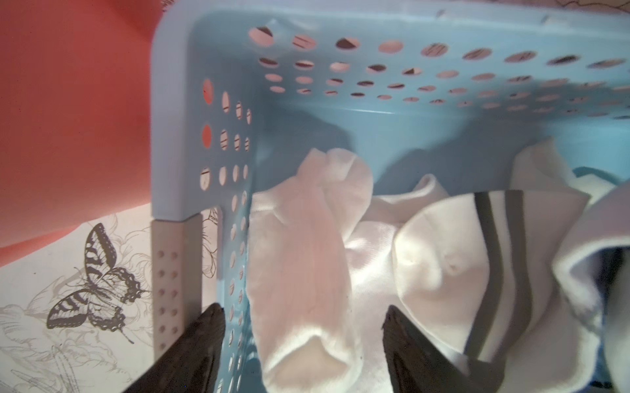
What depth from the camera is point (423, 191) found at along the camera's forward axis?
13.4cm

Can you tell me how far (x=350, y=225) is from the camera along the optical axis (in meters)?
0.123

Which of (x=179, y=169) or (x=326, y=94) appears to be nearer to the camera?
(x=179, y=169)

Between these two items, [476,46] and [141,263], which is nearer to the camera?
[476,46]

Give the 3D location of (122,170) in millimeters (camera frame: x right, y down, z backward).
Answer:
(-71, -8, -87)

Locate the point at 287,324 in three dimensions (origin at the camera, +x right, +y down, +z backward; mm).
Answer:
(-7, 54, -96)

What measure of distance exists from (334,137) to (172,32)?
0.329 feet

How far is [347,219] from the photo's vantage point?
12.1 cm

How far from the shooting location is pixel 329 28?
7.0cm

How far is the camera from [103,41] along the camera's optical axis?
6.7cm

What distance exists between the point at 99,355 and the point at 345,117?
25.0 centimetres

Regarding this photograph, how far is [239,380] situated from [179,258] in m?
0.128

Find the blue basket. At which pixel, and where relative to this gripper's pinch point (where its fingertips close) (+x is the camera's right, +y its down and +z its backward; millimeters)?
[170,119], offset (-40, -71, 29)

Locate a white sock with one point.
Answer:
(300,238)

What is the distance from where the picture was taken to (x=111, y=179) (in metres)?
0.084

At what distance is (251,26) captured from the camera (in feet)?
0.229

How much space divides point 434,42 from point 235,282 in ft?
0.453

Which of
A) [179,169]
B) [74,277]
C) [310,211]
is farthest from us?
[74,277]

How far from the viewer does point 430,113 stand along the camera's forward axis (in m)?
0.139
